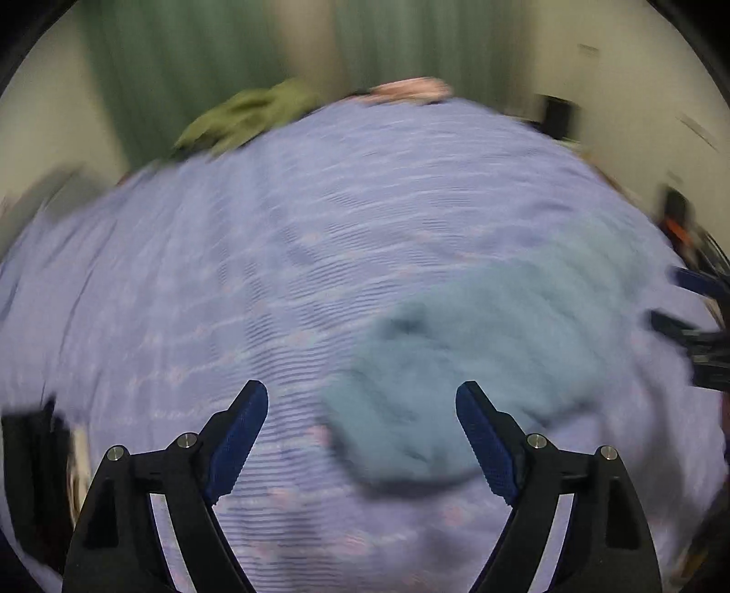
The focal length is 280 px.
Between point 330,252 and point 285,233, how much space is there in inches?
3.32

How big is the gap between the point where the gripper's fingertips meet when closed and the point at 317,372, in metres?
0.137

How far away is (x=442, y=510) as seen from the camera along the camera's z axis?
17.5cm

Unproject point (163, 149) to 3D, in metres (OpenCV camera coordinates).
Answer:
(-1.436, -1.151, 1.405)

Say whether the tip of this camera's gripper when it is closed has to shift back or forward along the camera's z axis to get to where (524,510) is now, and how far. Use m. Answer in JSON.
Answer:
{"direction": "back", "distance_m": 0.086}

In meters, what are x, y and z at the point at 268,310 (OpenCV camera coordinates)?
(-0.106, 0.003, 0.309)

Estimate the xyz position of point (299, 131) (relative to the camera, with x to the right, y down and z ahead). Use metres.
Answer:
(-0.188, -0.542, 0.721)

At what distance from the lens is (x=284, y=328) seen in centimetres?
29.3

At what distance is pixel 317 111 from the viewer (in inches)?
34.30

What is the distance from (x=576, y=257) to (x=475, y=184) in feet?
0.790

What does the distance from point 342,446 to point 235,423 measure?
0.159 metres

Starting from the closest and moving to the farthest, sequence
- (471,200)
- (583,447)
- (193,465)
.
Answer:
(193,465) < (583,447) < (471,200)

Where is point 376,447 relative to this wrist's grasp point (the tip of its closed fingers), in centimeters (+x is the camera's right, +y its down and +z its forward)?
(1.1, 6.7, 5.7)

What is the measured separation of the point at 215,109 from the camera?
79.2 cm

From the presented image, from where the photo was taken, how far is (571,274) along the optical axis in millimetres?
234

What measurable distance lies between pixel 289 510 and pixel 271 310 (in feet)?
0.695

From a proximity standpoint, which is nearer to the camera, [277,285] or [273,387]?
[273,387]

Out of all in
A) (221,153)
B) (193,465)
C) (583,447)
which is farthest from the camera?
(221,153)

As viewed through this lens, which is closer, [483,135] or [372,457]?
[372,457]

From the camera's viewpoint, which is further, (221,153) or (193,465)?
(221,153)

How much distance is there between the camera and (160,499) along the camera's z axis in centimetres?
18.9

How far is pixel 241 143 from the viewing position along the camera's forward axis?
750 mm

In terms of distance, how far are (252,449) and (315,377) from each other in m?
0.092

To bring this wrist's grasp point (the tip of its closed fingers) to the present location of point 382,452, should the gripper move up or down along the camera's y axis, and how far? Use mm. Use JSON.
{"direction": "down", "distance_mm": 71}

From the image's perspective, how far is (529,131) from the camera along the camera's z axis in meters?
0.678

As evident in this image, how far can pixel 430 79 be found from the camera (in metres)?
0.895

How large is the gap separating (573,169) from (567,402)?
680 mm
